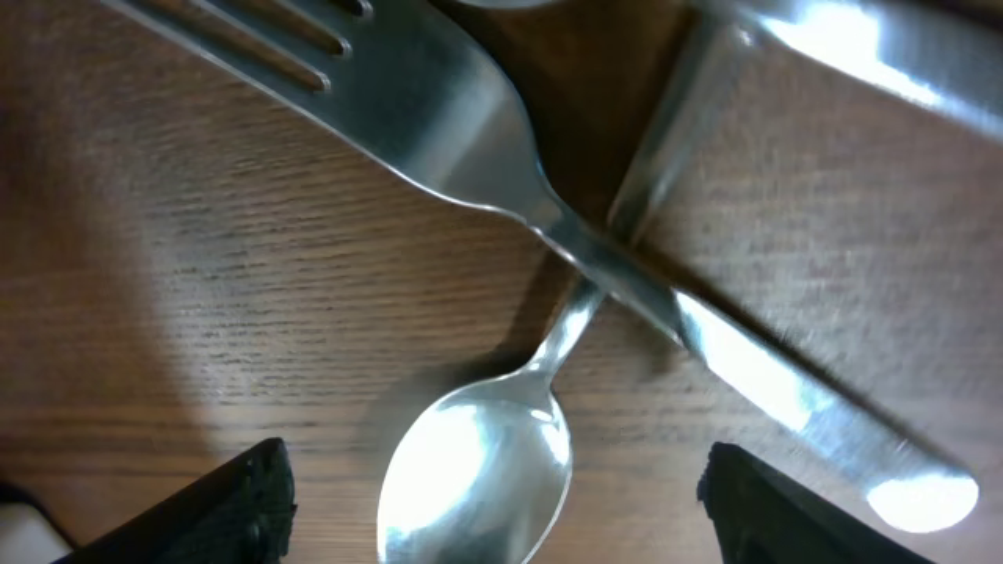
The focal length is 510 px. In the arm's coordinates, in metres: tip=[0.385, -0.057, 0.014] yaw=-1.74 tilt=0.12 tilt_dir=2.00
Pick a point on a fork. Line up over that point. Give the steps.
Fork: pixel (416, 101)
Going straight down, the gripper lands at: (505, 395)
Gap right in the picture: about -0.016 m
Gap up in the picture: about 0.061 m
Picture right, in the arm's axes = (cos(yaw), sin(yaw)) = (cos(-1.74), sin(-1.74)) = (-0.168, -0.986)
Picture up, in the arm's axes = (-sin(yaw), cos(yaw)) = (0.986, -0.168)
Move = gap right * picture right + gap up * picture up = -0.016 * (-0.168, -0.986) + 0.061 * (0.986, -0.168) = (0.063, 0.006) m
New position = tip + move = (0.385, -0.057) + (0.063, 0.006) = (0.448, -0.051) m
Length of the move = sqrt(0.063^2 + 0.006^2) = 0.063 m
Already lined up (within 0.02 m)? 0.063 >= 0.02, so no
